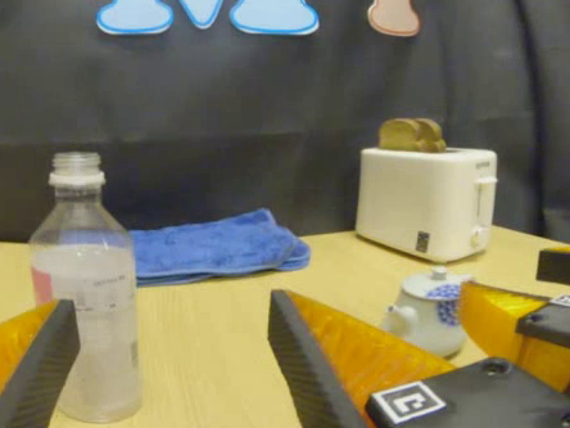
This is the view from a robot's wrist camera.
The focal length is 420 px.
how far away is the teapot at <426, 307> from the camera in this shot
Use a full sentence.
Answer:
From where the picture was taken, the teapot at <426, 307> is about 0.322 meters away.
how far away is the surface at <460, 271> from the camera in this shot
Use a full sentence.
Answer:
From where the picture was taken, the surface at <460, 271> is about 0.541 meters away.
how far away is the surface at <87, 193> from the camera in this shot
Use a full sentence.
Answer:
From where the picture was taken, the surface at <87, 193> is about 0.216 meters away.
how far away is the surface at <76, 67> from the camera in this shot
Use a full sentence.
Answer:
From where the picture was taken, the surface at <76, 67> is about 0.554 meters away.
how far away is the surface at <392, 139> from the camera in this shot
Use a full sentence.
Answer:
From where the picture was taken, the surface at <392, 139> is about 0.677 meters away.
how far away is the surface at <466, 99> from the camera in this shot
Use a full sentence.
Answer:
From where the picture was taken, the surface at <466, 99> is about 0.828 meters away.
